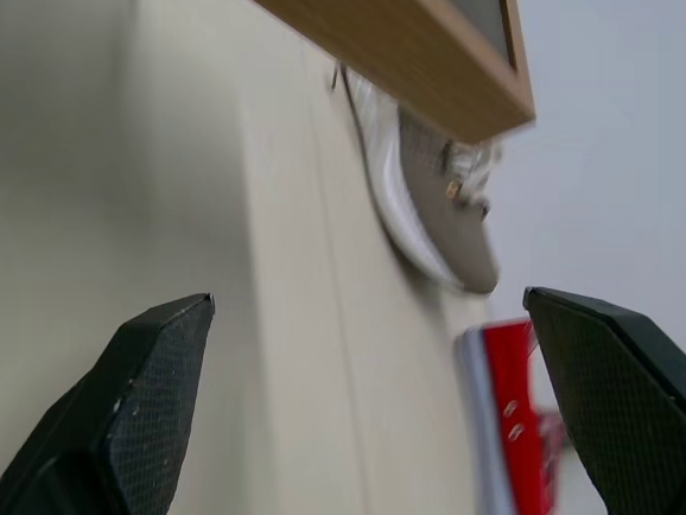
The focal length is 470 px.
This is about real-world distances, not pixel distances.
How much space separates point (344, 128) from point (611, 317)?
0.323 m

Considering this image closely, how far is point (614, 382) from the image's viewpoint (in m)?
0.072

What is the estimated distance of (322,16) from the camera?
0.096 metres

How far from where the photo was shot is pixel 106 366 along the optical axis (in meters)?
0.064

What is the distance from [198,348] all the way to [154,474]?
2.9cm

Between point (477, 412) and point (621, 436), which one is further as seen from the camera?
point (477, 412)

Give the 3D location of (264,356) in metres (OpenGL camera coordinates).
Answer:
(-0.030, -0.038, -0.178)

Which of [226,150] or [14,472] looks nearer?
[14,472]

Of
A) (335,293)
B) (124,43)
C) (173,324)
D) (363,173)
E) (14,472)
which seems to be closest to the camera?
(14,472)

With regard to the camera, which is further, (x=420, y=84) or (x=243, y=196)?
(x=243, y=196)

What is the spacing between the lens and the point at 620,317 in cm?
7.4

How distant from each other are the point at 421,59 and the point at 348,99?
0.305 m

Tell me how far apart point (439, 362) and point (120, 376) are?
34.3 cm

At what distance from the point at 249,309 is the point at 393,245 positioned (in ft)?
0.697

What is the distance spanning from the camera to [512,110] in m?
0.131

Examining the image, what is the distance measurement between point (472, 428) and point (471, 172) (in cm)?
21.9

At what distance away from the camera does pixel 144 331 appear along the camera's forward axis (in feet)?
0.234

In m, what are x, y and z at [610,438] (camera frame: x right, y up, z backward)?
(0.041, -0.028, -0.073)

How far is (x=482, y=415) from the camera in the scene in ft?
1.290

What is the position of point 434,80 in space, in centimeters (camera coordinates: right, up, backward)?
(2.3, 4.4, -11.7)

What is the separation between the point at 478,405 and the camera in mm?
399

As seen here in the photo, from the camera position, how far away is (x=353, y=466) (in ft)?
0.693

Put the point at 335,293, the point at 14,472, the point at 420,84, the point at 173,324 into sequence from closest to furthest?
1. the point at 14,472
2. the point at 173,324
3. the point at 420,84
4. the point at 335,293
